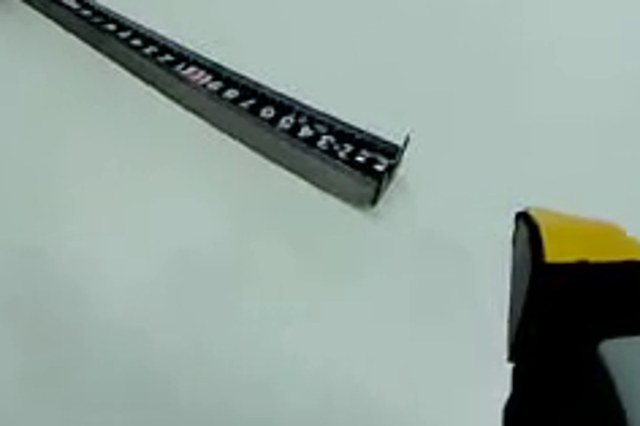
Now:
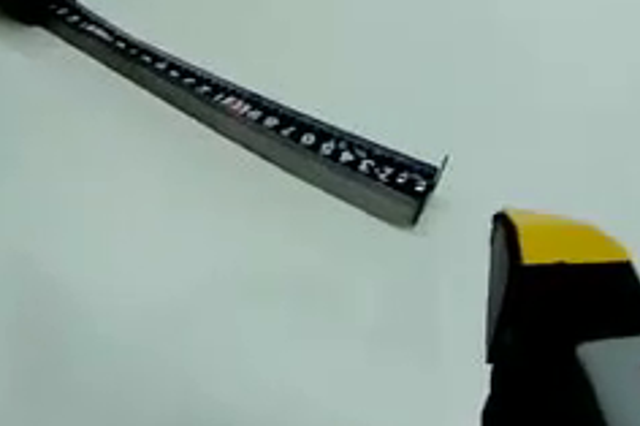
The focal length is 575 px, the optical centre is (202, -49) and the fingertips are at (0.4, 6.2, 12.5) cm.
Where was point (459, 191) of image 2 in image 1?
[418, 173]
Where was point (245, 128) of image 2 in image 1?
[206, 100]
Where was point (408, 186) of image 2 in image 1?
[367, 164]
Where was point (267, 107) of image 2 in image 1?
[228, 77]
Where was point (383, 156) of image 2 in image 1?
[344, 132]
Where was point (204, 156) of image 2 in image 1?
[167, 129]
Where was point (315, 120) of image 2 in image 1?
[276, 93]
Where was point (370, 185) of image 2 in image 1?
[329, 163]
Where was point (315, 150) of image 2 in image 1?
[274, 124]
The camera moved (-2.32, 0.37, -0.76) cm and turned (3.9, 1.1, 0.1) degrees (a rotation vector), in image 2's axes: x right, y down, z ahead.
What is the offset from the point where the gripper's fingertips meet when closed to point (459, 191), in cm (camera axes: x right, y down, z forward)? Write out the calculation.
Same point in image 1: (418, 173)
Lens distortion: too large to triangulate
Depth by eye ≈ 22.7 cm
Right of the camera ≈ 11.7 cm
Down from the camera ≈ 10.9 cm
From the fingertips = (right, down, depth) − fingertips = (11.7, 10.9, 22.7) − (0.4, 6.2, 12.5) = (11.3, 4.7, 10.2) cm
Between the fingers? no
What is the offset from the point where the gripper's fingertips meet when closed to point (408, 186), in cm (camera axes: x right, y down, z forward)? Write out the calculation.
Same point in image 1: (367, 164)
Lens distortion: too large to triangulate
Depth by eye ≈ 21.2 cm
Right of the camera ≈ 8.5 cm
Down from the camera ≈ 9.7 cm
From the fingertips = (right, down, depth) − fingertips = (8.5, 9.7, 21.2) − (0.4, 6.2, 12.5) = (8.1, 3.5, 8.7) cm
Between the fingers? no
